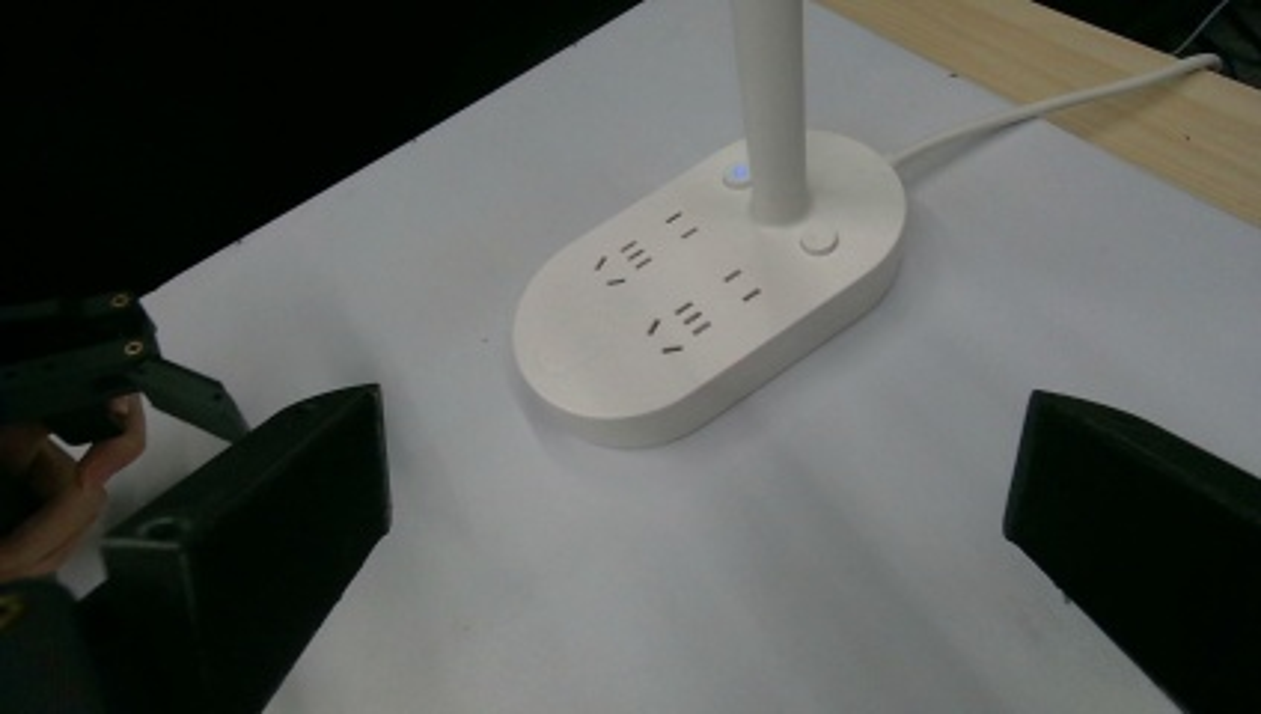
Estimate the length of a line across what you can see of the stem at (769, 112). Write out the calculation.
True size: about 2.1 cm
Endpoints: (745, 113), (804, 111)
Apparent size = sqrt((804 - 745)^2 + (113 - 111)^2) = 59 px
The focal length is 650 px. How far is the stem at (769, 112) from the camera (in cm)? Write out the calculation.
Depth = focal length * true size / apparent size = 650 * 2.1 / 59 = 23.1 cm
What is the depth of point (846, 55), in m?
0.362
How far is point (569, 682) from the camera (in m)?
0.226
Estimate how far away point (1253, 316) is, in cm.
22.9
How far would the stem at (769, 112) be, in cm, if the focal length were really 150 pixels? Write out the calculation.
Depth = focal length * true size / apparent size = 150 * 2.1 / 59 = 5.3 cm
